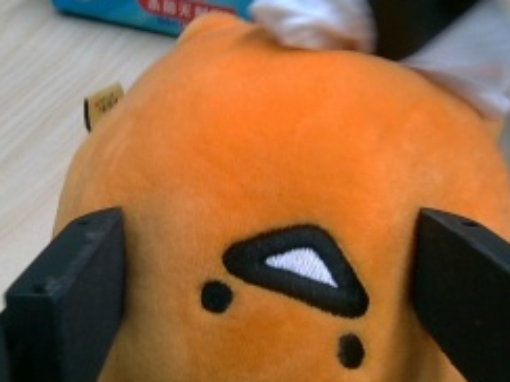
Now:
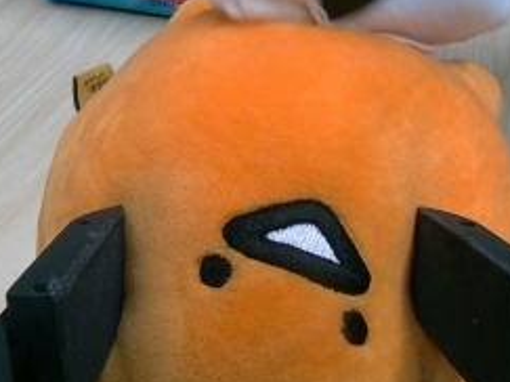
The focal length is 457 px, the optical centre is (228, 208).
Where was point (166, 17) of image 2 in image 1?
[173, 37]
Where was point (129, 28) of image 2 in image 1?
[136, 44]
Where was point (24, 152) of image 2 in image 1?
[34, 158]
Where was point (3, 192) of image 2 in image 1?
[13, 196]
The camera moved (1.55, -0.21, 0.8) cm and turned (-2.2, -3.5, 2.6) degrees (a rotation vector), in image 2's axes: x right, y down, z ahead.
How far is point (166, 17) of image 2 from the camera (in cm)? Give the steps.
Match in image 1: (173, 37)
Lens distortion: small
With the camera's turn undone = (173, 37) rotated by (2.2, 3.5, -2.6) degrees = (192, 20)
Disparity in x = 192 - 166 = 26 px
Pixels from centre = 192 - 228 = -36 px
Depth = (focal length * move right - pixels from centre * move ahead) / disparity = (457 * 1.55 - (-36) * 0.8) / 26 = (708.35 - (-28.8)) / 26 = 737.15 / 26 = 28.4 cm
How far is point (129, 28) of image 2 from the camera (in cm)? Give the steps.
Match in image 1: (136, 44)
Lens distortion: small
With the camera's turn undone = (136, 44) rotated by (2.2, 3.5, -2.6) degrees = (156, 30)
Disparity in x = 156 - 129 = 27 px
Pixels from centre = 156 - 228 = -72 px
Depth = (focal length * move right - pixels from centre * move ahead) / disparity = (457 * 1.55 - (-72) * 0.8) / 27 = (708.35 - (-57.6)) / 27 = 765.95 / 27 = 28.4 cm
